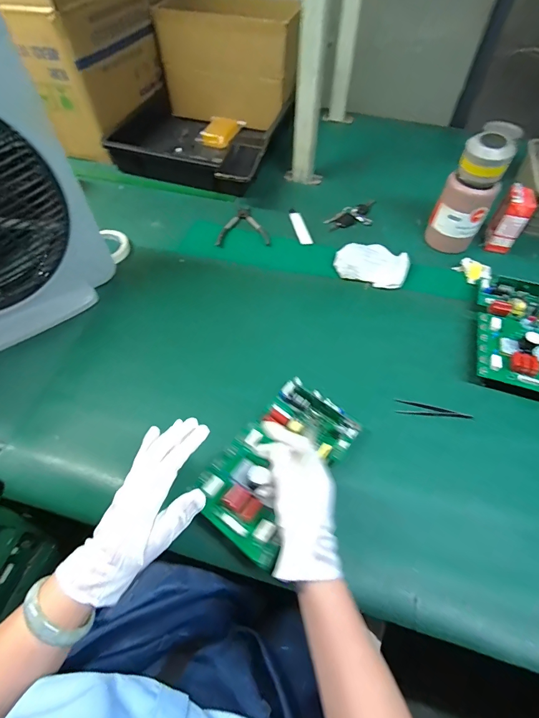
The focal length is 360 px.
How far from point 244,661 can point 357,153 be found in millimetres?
1065

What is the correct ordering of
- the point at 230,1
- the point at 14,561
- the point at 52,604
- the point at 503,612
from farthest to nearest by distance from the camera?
the point at 230,1 > the point at 14,561 > the point at 503,612 > the point at 52,604

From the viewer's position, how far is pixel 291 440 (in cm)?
41.5

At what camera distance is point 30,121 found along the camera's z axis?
46.1 cm

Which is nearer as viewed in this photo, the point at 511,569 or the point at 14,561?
the point at 511,569

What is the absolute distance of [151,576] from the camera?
1.587 feet

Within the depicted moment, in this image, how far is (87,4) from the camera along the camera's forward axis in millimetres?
722

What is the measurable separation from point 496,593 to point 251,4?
1142 mm

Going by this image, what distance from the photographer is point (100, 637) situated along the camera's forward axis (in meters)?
0.434

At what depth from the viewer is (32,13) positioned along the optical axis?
0.691m

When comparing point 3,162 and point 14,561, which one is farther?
point 14,561

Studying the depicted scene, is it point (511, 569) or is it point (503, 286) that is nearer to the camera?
point (511, 569)

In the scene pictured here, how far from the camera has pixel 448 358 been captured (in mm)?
593

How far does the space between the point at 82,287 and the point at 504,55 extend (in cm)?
114.9

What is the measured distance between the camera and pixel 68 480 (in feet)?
1.593

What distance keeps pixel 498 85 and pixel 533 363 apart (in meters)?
0.858

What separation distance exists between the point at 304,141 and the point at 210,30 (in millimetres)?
369

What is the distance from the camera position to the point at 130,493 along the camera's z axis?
38.4 centimetres

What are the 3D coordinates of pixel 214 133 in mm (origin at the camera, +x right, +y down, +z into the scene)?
(-144, -596, 959)

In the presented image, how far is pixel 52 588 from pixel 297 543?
0.238m

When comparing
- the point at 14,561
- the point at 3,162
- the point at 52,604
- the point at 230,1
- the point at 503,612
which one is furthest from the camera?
the point at 230,1

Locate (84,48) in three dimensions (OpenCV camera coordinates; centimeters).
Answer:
(-37.8, -63.5, 74.4)

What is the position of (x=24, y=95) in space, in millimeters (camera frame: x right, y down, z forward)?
(-296, -319, 440)
